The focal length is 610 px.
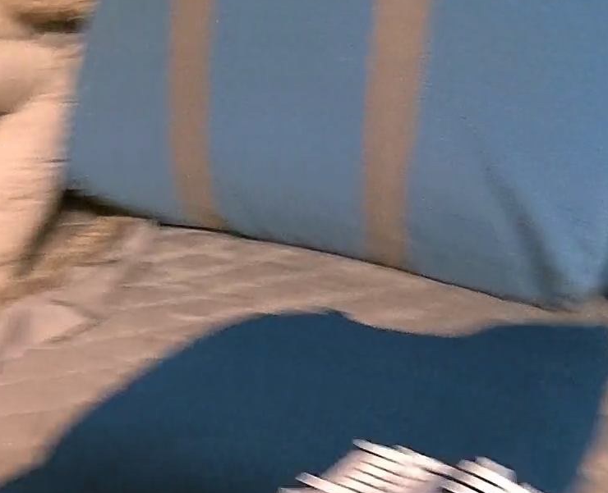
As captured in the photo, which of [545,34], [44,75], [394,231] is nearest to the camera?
[545,34]

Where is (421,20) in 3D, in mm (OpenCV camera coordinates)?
(99, -191, 481)

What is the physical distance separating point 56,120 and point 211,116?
19.1cm

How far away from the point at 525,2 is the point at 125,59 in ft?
1.293

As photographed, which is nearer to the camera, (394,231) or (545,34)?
(545,34)

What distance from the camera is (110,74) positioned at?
24.39 inches

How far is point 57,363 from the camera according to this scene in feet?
1.609

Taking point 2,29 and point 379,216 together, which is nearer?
point 379,216

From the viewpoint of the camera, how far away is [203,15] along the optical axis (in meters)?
0.565

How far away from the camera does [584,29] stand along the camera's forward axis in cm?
43.5

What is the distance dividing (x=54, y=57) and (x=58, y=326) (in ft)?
1.051

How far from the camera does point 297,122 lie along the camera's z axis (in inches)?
21.29

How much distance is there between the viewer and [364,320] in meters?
0.501

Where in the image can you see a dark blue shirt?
(310, 476)

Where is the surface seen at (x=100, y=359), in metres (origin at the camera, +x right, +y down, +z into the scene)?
(-0.172, 0.093, 0.490)

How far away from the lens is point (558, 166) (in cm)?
44.7

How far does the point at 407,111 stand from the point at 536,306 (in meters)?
0.190

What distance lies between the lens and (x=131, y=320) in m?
0.540
